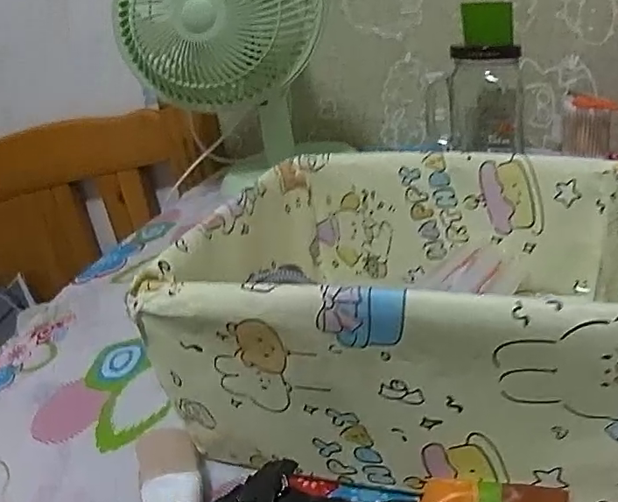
1. How far does the pale yellow cartoon-print fabric box near (418,369) lie from the point of view of this shot, in mm? Answer in JSON.
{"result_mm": 162}
2. which is deeper the spot at pixel (351,297) or the green desk fan near (217,18)
Answer in JSON.
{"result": "green desk fan near (217,18)"}
3. Any idea how far the spot at pixel (210,180) is from the pale yellow cartoon-print fabric box near (418,369), in mm? Answer in JSON.
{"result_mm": 580}
4. If I'm looking through this camera, how far away is the spot at pixel (210,180), in mm? Answer in JSON.
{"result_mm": 703}
5. Report the point-to-point distance between the spot at pixel (92,326) and the green desk fan near (217,18). Answer in mm. Answer in JSON.
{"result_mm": 283}
6. Seen from the camera, which is farther off, the spot at pixel (58,187) or the spot at pixel (147,399)? Answer in JSON.
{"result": "spot at pixel (58,187)"}
7. Quick sanity check: the spot at pixel (92,326) more than 700 millimeters out from the camera? Answer in JSON.
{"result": false}
8. Could you estimate how far the spot at pixel (313,24) is from the camera, in mm? Answer in JSON.
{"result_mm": 476}
